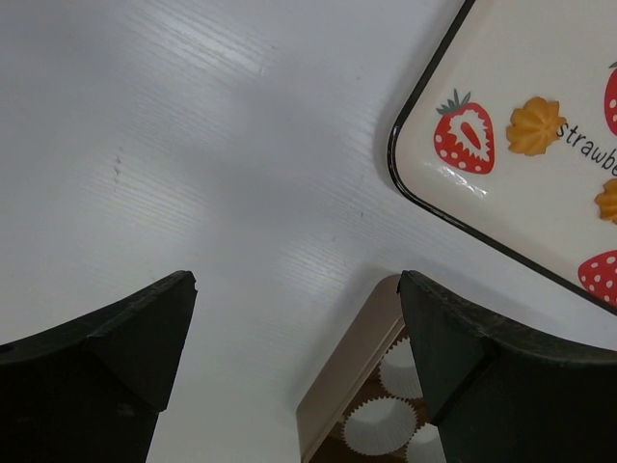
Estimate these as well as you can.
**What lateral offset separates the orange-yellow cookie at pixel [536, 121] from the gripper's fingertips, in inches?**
7 right

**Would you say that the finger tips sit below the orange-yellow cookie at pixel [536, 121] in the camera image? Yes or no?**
yes

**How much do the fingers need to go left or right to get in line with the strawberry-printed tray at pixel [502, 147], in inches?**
6 right

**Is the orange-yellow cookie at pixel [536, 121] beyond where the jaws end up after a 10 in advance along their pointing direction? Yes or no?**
no

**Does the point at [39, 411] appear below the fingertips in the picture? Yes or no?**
yes

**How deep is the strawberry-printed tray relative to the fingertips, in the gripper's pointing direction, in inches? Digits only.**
6

